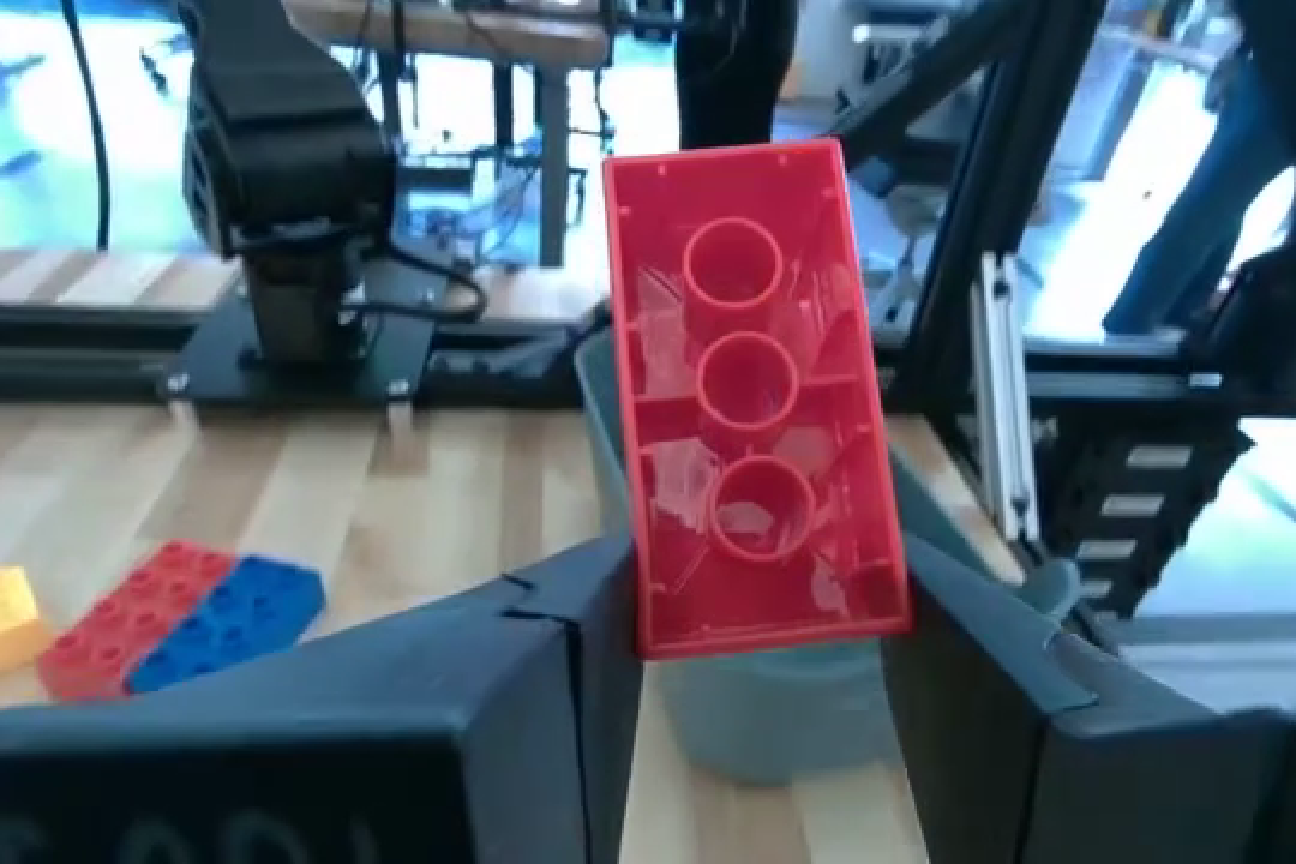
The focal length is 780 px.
Which one's nearer, the blue block or the red studded plastic brick seen at (x=750, y=382)? Answer in a sentence.
=> The closer one is the red studded plastic brick.
What's the physical length of the red studded plastic brick seen at (x=750, y=382)? [cm] Tell me briefly.
=> Maybe 6.3 centimetres.
The red studded plastic brick seen at (x=750, y=382): how wide? [cm] Tell me briefly.
=> Maybe 3.1 centimetres.
